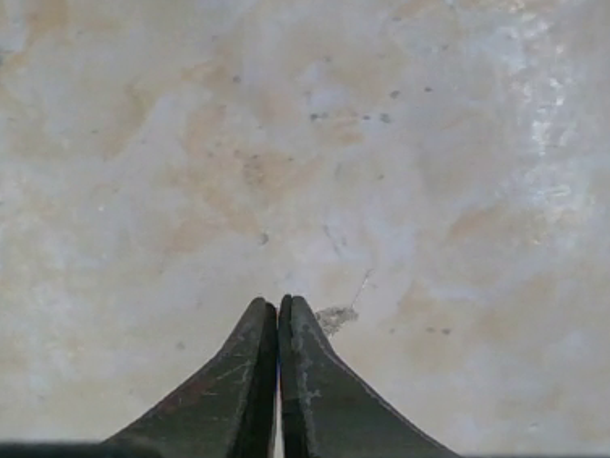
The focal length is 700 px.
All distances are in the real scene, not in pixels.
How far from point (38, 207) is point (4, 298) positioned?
37 millimetres

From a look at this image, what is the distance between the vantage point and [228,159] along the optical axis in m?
0.220

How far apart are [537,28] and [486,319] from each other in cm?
9.5

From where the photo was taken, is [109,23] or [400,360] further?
[400,360]

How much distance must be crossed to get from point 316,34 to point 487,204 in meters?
0.075

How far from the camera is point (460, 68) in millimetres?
207

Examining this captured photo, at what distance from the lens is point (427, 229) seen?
0.737ft

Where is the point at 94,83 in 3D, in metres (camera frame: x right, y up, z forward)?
(-0.065, 0.045, 0.213)

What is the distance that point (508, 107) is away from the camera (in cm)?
21.0

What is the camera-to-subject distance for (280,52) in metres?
0.208

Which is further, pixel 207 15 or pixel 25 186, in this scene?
pixel 25 186

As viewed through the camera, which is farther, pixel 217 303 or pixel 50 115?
pixel 217 303

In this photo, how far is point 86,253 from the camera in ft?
0.766

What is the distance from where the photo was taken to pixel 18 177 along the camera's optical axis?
0.225 m

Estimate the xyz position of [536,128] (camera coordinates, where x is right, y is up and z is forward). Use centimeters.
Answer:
(7.0, 3.0, 21.2)

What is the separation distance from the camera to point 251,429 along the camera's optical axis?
82 mm

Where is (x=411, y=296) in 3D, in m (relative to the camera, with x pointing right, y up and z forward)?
(0.035, -0.022, 0.233)

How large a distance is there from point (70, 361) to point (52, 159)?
7.4cm

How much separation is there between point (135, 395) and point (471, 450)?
0.403 ft

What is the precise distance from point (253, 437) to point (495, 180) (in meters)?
0.158

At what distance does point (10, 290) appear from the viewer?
0.787 ft
